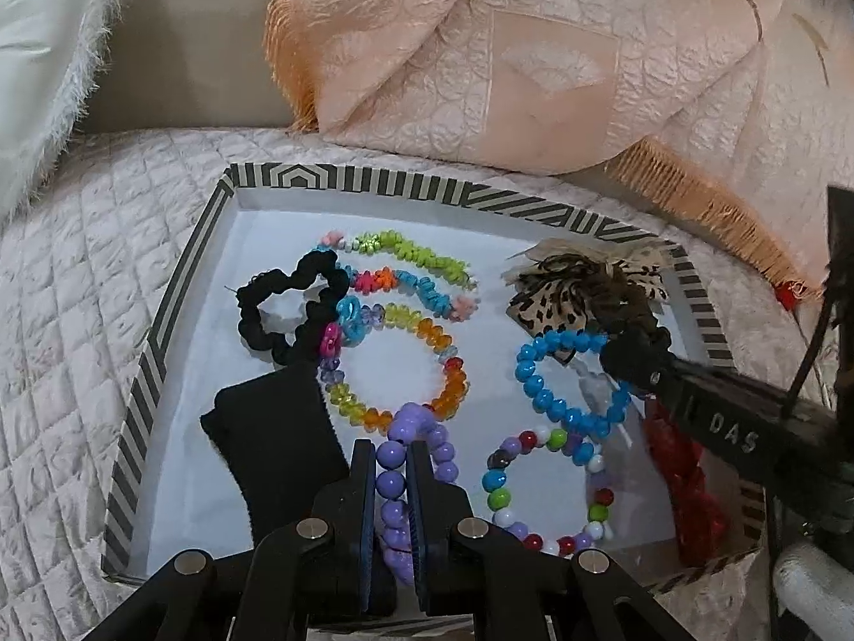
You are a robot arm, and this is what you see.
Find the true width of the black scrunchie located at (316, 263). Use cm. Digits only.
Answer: 6.1
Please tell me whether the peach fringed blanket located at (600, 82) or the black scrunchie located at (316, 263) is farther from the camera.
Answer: peach fringed blanket
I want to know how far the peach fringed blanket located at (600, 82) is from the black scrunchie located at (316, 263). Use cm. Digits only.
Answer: 27.6
